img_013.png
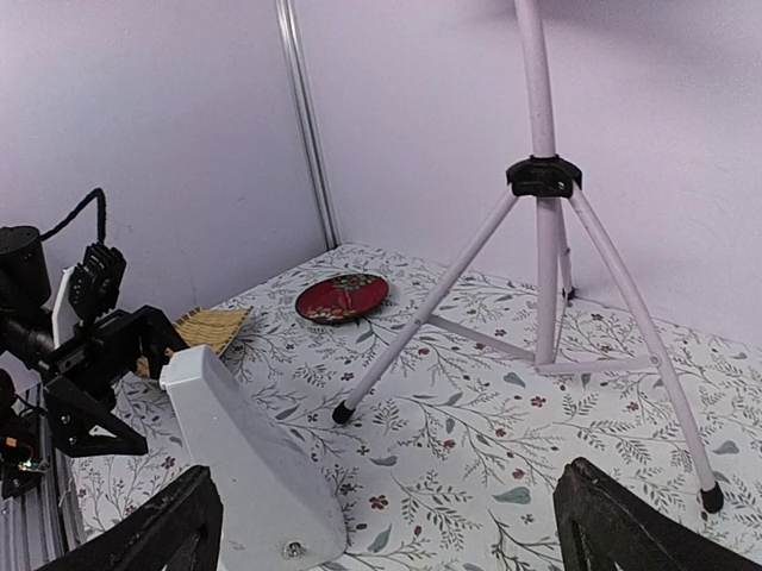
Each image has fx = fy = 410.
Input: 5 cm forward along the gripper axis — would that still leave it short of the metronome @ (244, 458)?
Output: Yep.
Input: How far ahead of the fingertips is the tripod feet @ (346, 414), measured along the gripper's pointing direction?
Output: Ignoring sideways offset, the tripod feet @ (346, 414) is ahead of the fingertips along the gripper's pointing direction by 25.9 cm.
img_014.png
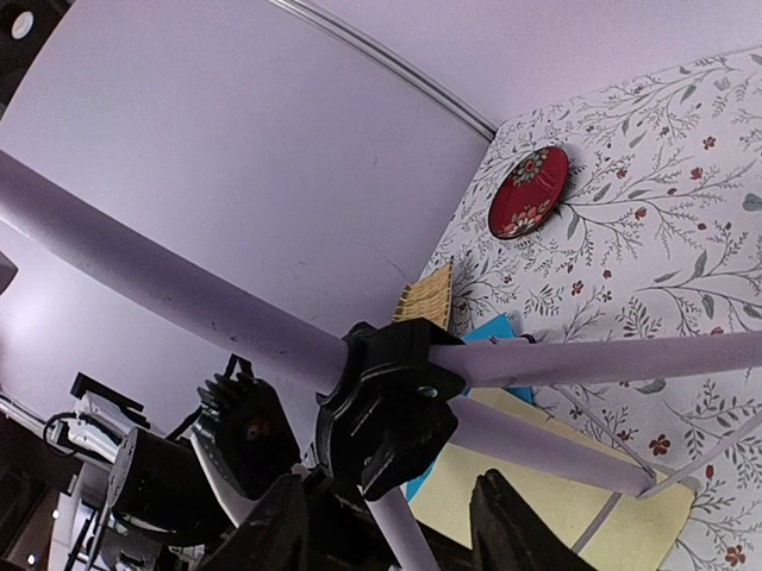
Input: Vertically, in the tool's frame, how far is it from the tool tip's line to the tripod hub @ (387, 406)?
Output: To bring the jaws onto the tripod hub @ (387, 406) vertically in the wrist view, the gripper should travel 0.7 cm up.
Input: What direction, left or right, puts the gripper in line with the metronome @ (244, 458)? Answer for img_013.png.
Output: The metronome @ (244, 458) is positioned to the gripper's left.
